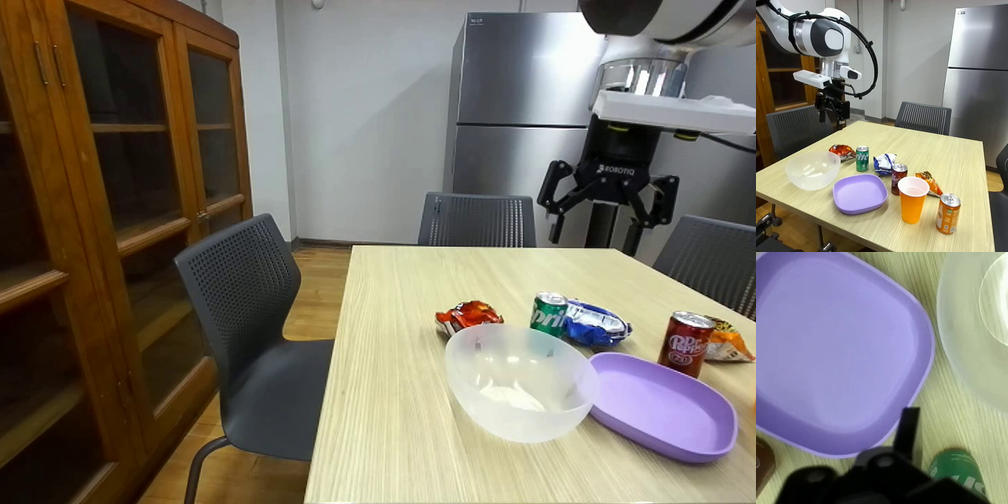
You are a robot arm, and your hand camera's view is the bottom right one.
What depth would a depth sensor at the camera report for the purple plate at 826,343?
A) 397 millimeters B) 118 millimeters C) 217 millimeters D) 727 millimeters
A)
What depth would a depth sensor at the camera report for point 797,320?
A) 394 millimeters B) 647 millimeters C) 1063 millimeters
A)
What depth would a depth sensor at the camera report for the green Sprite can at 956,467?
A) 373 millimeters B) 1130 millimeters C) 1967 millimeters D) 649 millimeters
A)
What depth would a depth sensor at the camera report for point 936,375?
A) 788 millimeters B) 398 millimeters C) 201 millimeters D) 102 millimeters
B)
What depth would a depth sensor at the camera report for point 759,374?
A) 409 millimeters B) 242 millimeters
A)
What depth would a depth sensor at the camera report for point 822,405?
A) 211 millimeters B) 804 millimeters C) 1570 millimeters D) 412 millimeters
D)
